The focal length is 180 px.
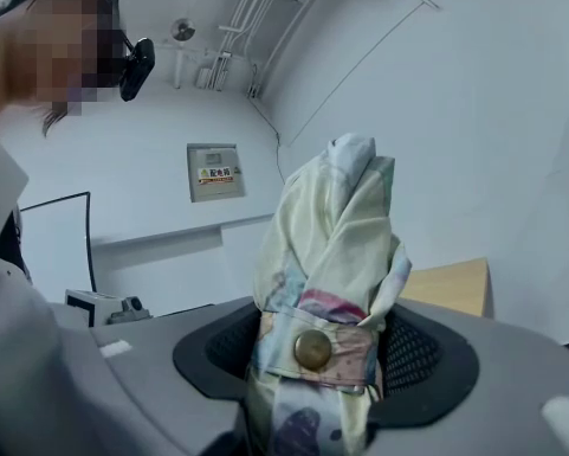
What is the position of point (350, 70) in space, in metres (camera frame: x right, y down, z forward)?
(0.407, -1.076, 0.888)

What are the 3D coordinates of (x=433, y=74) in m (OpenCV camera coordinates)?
(0.696, -0.756, 0.488)

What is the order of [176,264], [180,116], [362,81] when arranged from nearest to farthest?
[362,81]
[176,264]
[180,116]

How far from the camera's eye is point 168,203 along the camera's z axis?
1278 mm

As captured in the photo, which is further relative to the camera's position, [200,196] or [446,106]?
[200,196]

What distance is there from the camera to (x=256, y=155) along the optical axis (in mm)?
1693

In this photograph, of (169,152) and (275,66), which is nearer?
(169,152)

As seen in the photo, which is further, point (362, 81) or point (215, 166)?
point (215, 166)

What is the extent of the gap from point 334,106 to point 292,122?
0.560m

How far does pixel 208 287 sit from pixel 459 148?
1.799 m

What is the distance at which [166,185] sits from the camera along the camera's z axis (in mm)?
1293

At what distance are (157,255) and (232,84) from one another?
187.6 cm

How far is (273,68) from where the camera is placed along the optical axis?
153.3 cm

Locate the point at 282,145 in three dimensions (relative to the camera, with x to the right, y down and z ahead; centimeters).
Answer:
(-4.6, -86.8, 176.9)

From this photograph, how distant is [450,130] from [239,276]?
5.421 feet

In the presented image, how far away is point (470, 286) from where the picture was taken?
412 millimetres

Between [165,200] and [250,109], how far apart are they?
4.417ft

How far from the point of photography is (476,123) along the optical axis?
0.413m

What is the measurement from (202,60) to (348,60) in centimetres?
146.1

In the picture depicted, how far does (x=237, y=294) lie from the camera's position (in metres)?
1.421

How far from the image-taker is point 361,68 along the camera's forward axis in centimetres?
81.7

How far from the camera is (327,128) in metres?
1.213

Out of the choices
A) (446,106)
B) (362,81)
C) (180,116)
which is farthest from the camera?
(180,116)
